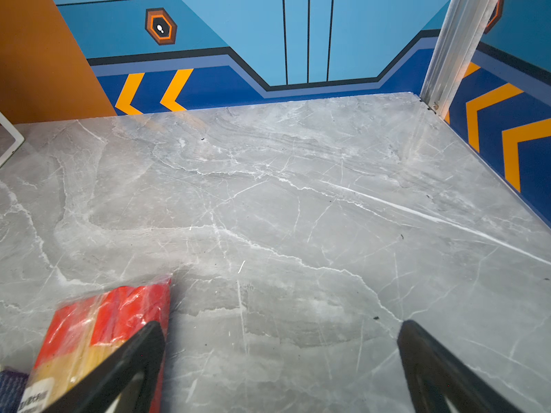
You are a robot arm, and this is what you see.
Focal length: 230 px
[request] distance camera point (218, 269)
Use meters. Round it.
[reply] Around 0.21 meters.
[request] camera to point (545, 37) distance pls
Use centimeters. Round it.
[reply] Around 25 centimeters.
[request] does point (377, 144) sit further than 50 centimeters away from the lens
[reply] No.
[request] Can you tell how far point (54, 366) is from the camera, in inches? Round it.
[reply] Around 6 inches.
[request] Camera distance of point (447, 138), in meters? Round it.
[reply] Around 0.30 meters.
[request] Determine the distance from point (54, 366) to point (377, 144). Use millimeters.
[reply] Around 352 millimeters.
